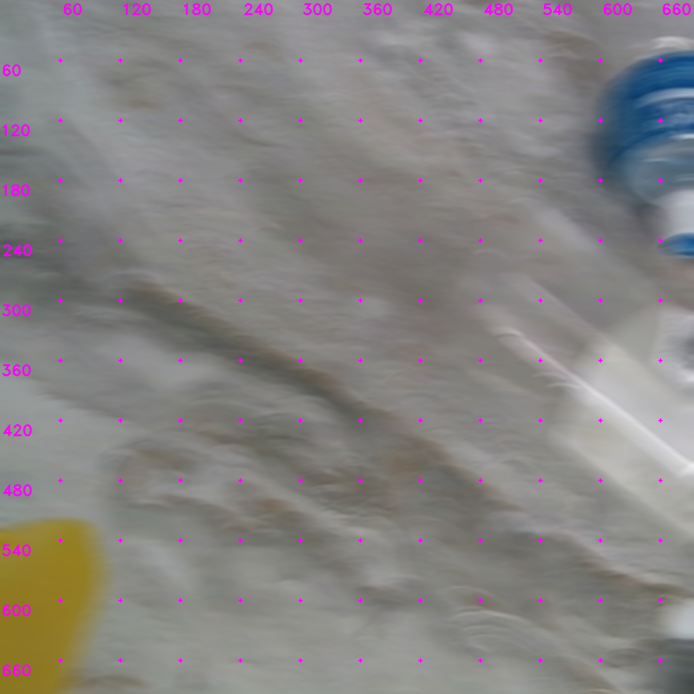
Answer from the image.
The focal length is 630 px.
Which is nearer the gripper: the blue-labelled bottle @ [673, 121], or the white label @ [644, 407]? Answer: The white label.
